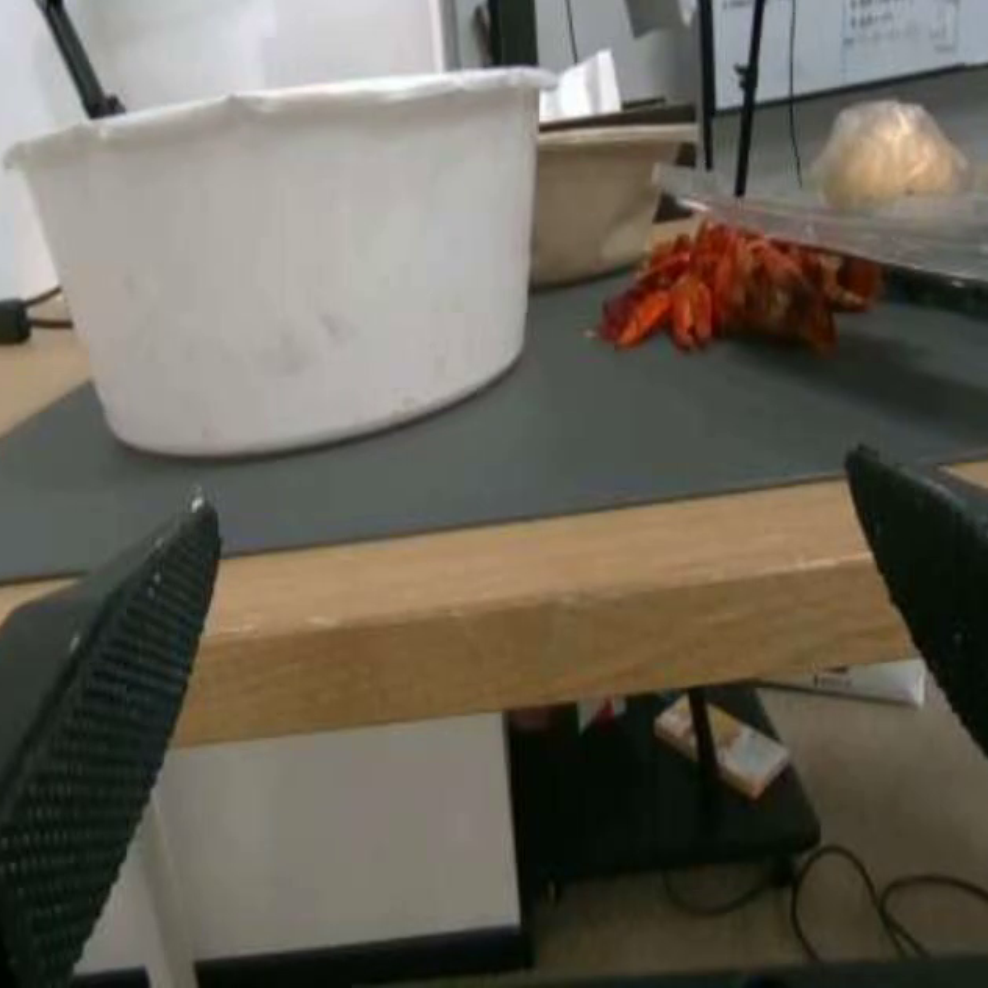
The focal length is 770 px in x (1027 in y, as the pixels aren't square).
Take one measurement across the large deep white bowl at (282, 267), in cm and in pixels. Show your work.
Real size ≈ 18.3 cm
Edges: (70, 305), (530, 224)
Size in the image = sqrt((530 - 70)^2 + (305 - 224)^2) = 467 px
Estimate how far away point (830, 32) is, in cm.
242.0
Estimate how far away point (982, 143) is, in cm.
256.6
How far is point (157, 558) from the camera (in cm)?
9.7
